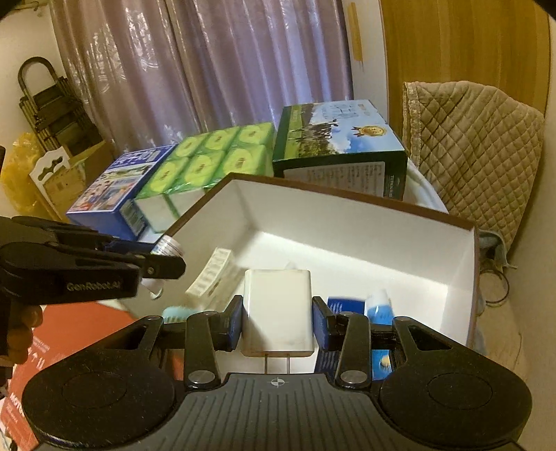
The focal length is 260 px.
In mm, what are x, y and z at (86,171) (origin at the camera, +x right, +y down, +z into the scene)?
(-889, -323, 946)

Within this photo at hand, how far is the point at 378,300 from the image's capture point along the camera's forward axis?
29.5cm

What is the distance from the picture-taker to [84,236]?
0.544 ft

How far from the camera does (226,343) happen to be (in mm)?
93

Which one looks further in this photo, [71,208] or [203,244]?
[71,208]

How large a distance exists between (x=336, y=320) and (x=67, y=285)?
125mm

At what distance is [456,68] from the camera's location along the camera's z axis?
373 mm

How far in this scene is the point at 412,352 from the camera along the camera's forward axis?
63 mm

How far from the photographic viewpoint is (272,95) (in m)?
1.236

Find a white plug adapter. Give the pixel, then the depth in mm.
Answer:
[276,311], 126 mm

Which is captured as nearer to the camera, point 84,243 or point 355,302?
point 84,243

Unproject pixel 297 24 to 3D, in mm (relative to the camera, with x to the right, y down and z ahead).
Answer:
(100, -1030, 920)

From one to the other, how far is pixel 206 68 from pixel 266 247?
4.119 ft

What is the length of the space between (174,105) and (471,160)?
5.052 feet

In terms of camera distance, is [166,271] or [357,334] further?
[166,271]

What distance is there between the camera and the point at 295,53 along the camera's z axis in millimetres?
1036

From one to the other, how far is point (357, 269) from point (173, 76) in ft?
4.904

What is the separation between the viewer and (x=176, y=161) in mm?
512
